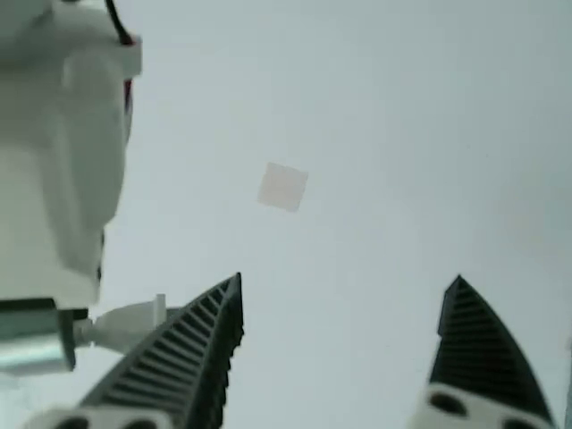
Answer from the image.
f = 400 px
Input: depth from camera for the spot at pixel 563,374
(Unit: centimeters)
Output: approximately 46.1 centimeters
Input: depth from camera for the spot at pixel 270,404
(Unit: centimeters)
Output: approximately 49.6 centimeters
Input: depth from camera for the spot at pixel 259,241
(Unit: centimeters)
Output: approximately 50.5 centimeters
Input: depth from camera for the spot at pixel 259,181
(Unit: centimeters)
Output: approximately 50.8 centimeters
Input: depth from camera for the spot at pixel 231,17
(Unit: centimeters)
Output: approximately 51.4 centimeters
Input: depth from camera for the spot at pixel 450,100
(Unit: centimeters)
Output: approximately 49.8 centimeters
